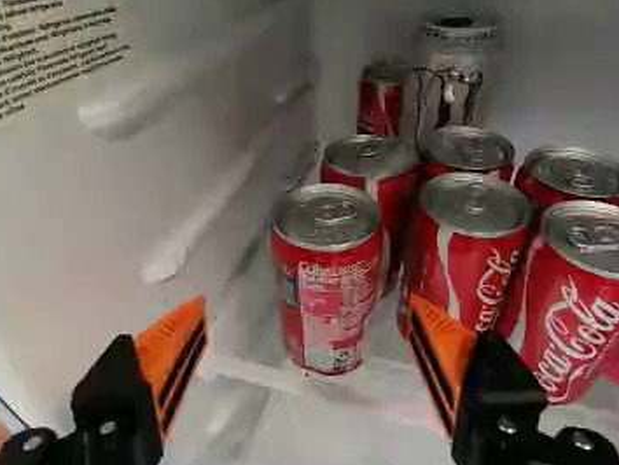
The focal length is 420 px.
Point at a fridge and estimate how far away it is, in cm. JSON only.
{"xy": [39, 95], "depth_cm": 13.5}
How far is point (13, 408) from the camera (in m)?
0.159
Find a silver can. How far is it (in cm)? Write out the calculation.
Location: (455, 48)
Opposite edges: (412, 75), (484, 89)
Size in the image = sqrt((484 - 412)^2 + (89 - 75)^2) = 73 px
Actual size ≈ 5.0 cm
Distance = focal length * actual size / size in the image = 420 * 5.0 / 73 = 28.8 cm
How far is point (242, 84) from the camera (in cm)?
26.2
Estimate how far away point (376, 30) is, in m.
0.356
